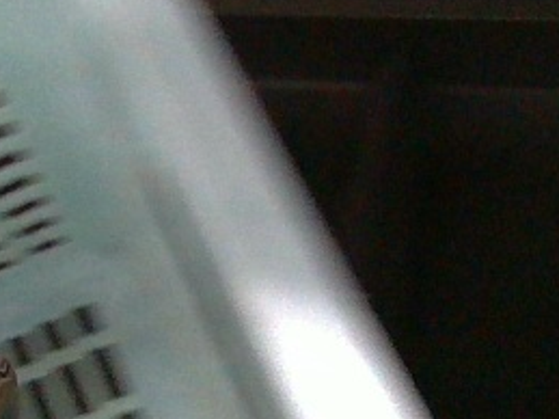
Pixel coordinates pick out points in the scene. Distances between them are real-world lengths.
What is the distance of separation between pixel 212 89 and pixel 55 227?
0.165m

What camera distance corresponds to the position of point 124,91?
17.1 cm

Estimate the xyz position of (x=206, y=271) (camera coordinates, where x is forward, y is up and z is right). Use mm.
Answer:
(158, -11, -13)

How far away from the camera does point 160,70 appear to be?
0.169 meters

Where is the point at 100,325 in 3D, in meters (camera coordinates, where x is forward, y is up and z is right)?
(0.347, -0.046, -0.072)

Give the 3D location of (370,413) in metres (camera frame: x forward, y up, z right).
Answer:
(0.142, -0.034, 0.015)

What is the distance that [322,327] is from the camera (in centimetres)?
14.9

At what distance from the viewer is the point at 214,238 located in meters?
0.155

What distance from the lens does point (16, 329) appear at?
1.133ft

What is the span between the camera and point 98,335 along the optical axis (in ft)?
1.136

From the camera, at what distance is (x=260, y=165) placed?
0.544 ft

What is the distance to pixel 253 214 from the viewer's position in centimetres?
15.9

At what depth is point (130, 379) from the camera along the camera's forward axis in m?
0.339
